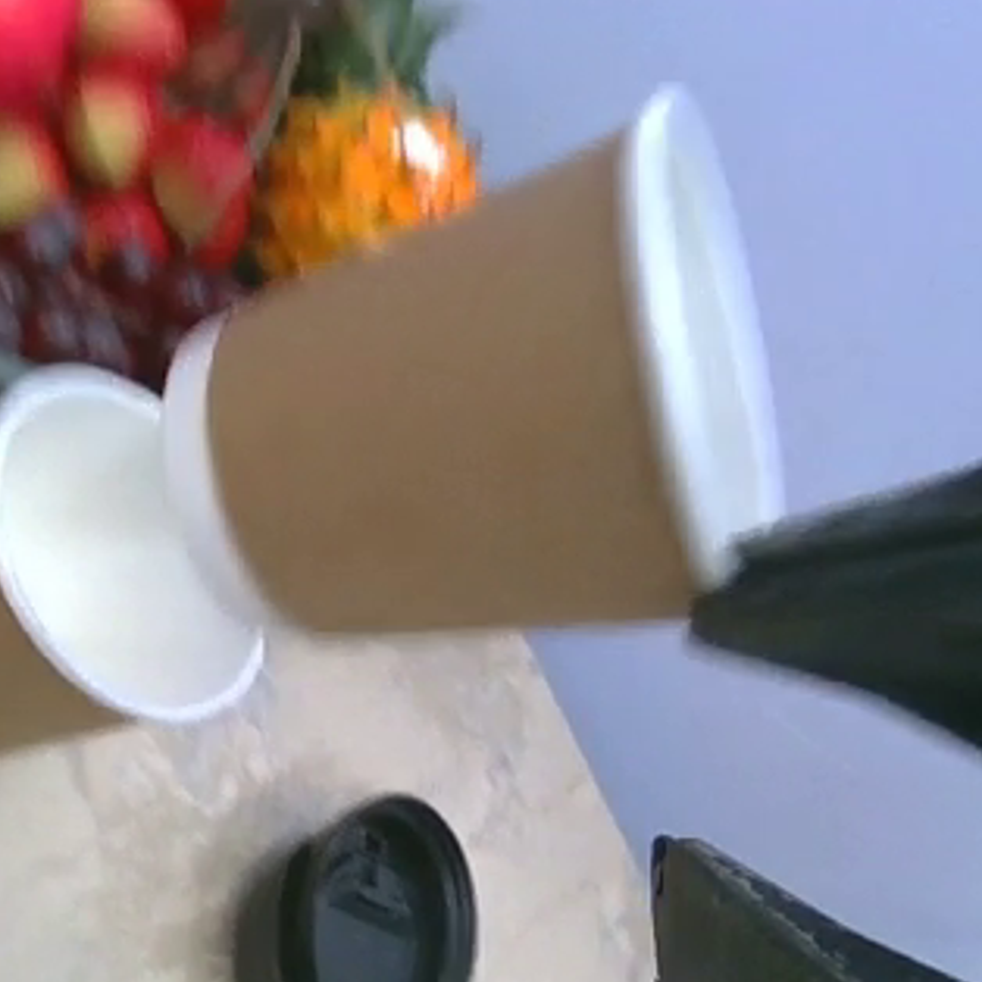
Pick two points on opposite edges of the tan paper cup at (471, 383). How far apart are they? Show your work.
Physical size ≈ 6.7 cm
Edges: (400, 242), (592, 621)
Size in pixels = √((592 - 400)² + (621 - 242)²) = 425 px
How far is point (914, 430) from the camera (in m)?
0.57
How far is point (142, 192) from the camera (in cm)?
42.6
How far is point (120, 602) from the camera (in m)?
0.29
